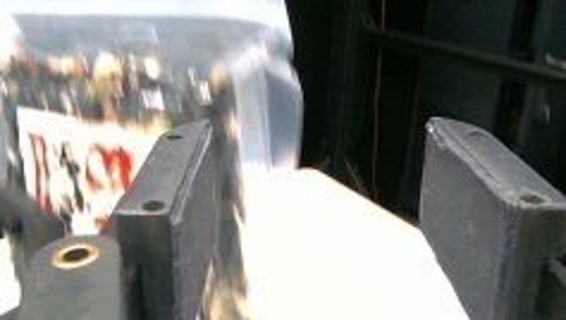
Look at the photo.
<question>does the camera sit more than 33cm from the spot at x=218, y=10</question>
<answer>no</answer>
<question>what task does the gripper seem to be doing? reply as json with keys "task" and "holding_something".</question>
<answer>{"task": "unclear, maybe moving near a blurry item with its jaws open", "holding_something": false}</answer>
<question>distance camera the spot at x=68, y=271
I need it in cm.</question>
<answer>6.2cm</answer>
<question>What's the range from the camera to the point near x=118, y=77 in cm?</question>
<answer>19.2cm</answer>
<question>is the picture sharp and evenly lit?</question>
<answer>no, the left side is blurry and the pale surface in the middle is overexposed.</answer>
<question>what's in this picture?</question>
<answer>two dark gripper jaws sit open over a bright white surface, with a blurry, multicoloured thing with red marks on a white patch at the left and a dark background at the right.</answer>
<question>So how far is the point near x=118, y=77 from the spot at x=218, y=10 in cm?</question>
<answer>5.0cm</answer>
